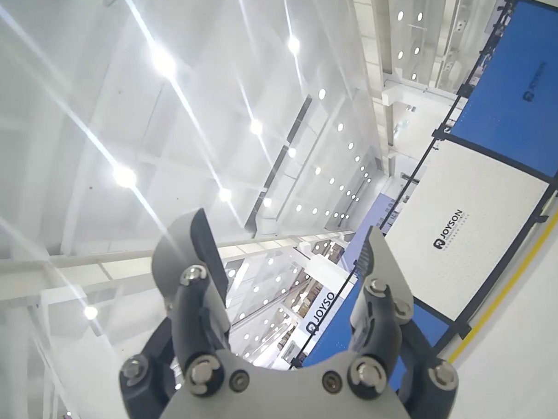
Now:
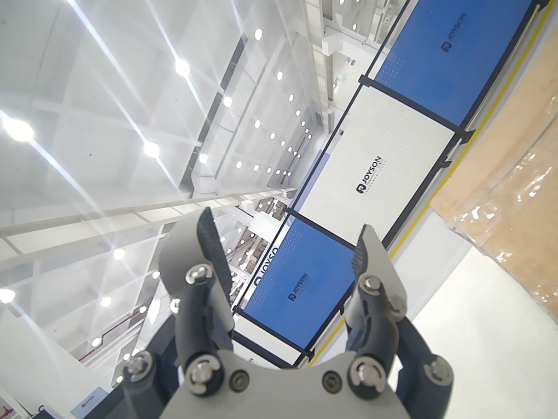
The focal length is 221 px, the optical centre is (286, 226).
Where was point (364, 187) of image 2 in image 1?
[443, 242]
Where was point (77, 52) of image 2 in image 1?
[175, 119]
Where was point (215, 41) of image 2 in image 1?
[283, 103]
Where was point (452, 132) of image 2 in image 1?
[546, 184]
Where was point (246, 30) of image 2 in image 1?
[310, 91]
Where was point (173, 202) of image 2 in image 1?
[238, 241]
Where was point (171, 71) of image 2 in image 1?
[246, 130]
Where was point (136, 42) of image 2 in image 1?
[220, 109]
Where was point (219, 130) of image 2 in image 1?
[283, 177]
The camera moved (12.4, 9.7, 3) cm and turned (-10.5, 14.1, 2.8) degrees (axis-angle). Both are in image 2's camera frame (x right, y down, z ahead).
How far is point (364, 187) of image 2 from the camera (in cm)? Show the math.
In image 1: (443, 242)
Lens distortion: small
With the camera's turn undone = (443, 242) rotated by (10.5, -14.1, -2.8) degrees = (372, 196)
Disparity in y = 196 - 187 = 9 px, too small to triangulate
Estimated depth ≈ 222.3 cm
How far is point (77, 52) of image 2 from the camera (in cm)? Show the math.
In image 1: (175, 119)
Lens distortion: too large to triangulate
Estimated depth ≈ 485.4 cm
